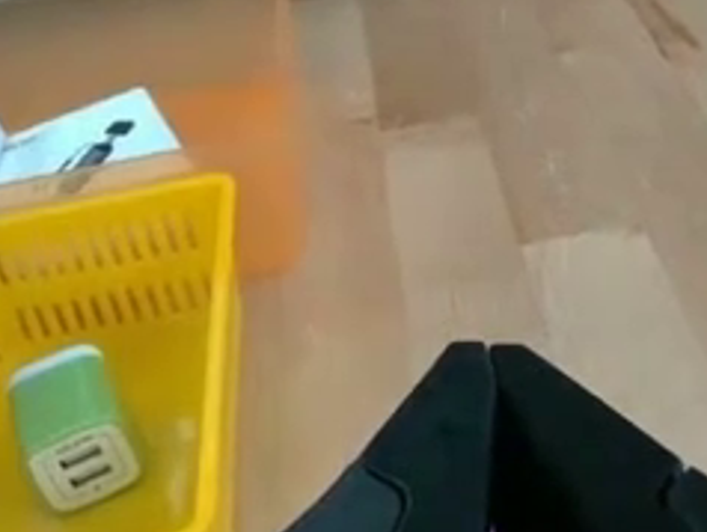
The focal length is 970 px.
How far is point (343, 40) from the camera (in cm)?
52.0
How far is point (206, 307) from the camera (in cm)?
35.1
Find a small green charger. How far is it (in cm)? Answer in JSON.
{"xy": [69, 417], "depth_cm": 28.4}
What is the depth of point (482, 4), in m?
0.525
